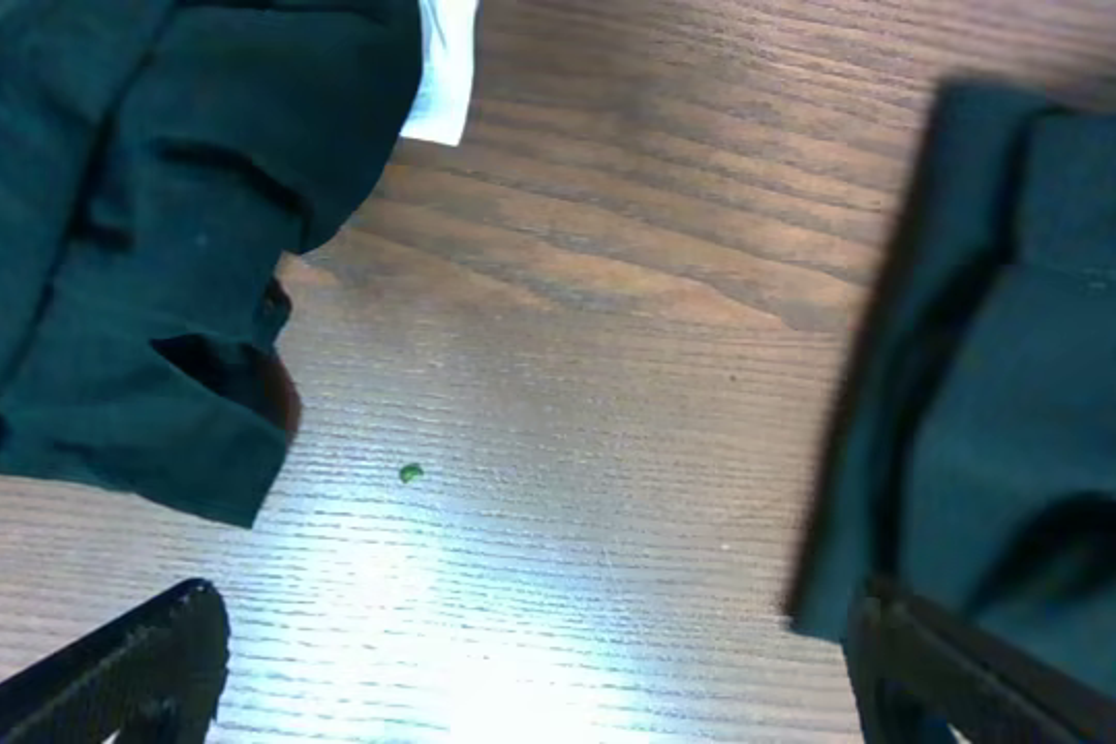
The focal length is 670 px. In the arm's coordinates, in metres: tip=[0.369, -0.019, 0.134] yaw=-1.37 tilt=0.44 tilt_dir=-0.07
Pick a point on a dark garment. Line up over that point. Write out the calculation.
Dark garment: pixel (114, 145)
Where the gripper would land: (467, 453)
Error right in the picture ~ -0.102 m
Error up in the picture ~ 0.093 m
Picture right, in the arm's axes = (cos(yaw), sin(yaw)) = (cos(-1.37), sin(-1.37)) = (0.199, -0.980)
Picture up, in the arm's axes = (-sin(yaw), cos(yaw)) = (0.980, 0.199)
Move = error right * picture right + error up * picture up = -0.102 * (0.199, -0.980) + 0.093 * (0.980, 0.199) = (0.071, 0.118) m
Goal = tip + move = (0.369, -0.019) + (0.071, 0.118) = (0.440, 0.099) m
Distance to move = sqrt(0.071**2 + 0.118**2) = 0.138 m
Lined up before the move (within 0.02 m)? 0.138 >= 0.02, so no
